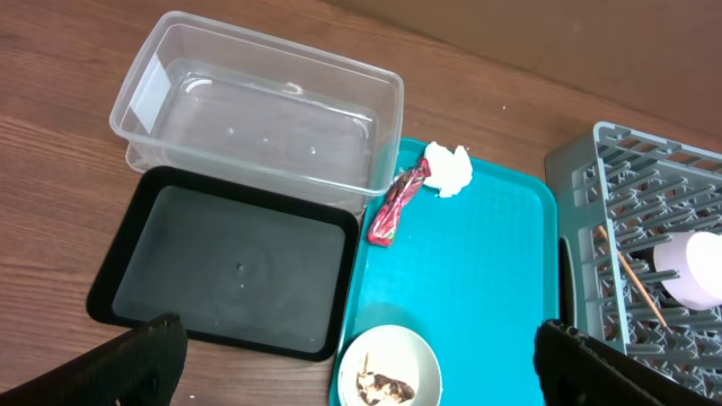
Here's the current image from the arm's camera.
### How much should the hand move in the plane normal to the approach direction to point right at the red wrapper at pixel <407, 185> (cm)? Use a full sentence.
The in-plane displacement from the gripper axis to the red wrapper at pixel <407, 185> amounts to 6.4 cm to the right and 13.0 cm down.

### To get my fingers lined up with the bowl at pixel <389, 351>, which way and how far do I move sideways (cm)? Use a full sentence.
The sideways correction needed to align the end effector with the bowl at pixel <389, 351> is 3.4 cm to the right.

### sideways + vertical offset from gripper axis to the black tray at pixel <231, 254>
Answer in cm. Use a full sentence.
In the gripper's frame, pointing the fingers straight at the black tray at pixel <231, 254> calls for a shift of 16.3 cm to the left and 18.6 cm down.

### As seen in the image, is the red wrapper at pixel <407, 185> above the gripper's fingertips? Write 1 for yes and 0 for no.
1.

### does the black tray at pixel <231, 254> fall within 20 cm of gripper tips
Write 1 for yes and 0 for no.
0

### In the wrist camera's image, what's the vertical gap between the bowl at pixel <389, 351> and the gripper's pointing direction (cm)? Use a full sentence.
For the arm to point straight at the bowl at pixel <389, 351>, its up/down shift in the gripper's own frame is 28.4 cm down.

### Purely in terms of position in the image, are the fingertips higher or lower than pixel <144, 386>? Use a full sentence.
In the image, the fingertips appear higher than pixel <144, 386>.

